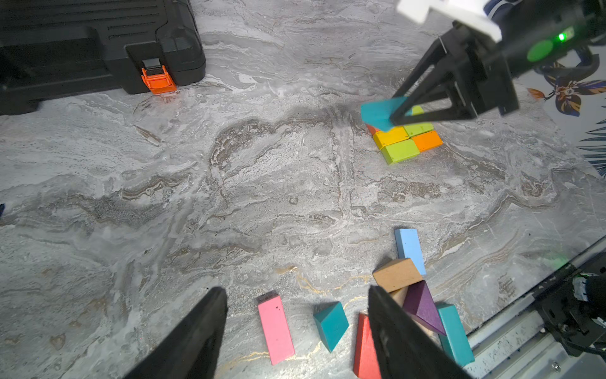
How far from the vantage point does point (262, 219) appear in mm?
308

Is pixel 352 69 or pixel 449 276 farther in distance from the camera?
pixel 352 69

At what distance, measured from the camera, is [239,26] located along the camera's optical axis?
1.443ft

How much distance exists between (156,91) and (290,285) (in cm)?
35.1

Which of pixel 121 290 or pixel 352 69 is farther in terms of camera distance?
pixel 352 69

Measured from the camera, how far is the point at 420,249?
31.2 cm

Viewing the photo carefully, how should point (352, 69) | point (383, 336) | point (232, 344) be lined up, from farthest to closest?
1. point (352, 69)
2. point (232, 344)
3. point (383, 336)

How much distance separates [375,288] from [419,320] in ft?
0.779

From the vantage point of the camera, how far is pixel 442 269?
320 millimetres

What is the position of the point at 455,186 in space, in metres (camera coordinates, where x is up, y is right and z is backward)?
(-0.012, 0.281, -0.378)

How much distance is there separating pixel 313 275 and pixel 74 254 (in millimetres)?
299

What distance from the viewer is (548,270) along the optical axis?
346mm

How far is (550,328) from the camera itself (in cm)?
30.9

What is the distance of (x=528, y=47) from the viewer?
17.5cm

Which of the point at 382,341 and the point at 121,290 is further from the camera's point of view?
the point at 121,290

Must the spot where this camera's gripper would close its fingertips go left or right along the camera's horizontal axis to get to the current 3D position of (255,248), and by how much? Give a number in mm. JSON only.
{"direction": "left", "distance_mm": 60}

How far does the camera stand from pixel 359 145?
38.0 cm

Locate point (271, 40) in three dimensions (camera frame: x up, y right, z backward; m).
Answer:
(0.267, -0.056, -0.438)

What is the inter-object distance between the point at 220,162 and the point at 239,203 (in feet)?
0.228

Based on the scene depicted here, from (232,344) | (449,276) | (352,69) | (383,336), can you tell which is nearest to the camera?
(383,336)

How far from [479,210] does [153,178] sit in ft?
1.736

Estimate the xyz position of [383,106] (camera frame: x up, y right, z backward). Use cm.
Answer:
(8.7, 11.0, -27.2)

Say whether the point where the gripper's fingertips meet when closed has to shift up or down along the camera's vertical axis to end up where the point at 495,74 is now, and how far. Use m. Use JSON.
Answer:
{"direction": "up", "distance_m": 0.137}

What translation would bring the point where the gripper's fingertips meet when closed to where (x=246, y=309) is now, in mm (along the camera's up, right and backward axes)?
(-103, -65, -171)

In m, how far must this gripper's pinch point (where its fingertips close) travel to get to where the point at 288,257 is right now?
0.207

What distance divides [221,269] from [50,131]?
31.4cm

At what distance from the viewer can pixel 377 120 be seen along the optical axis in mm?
275
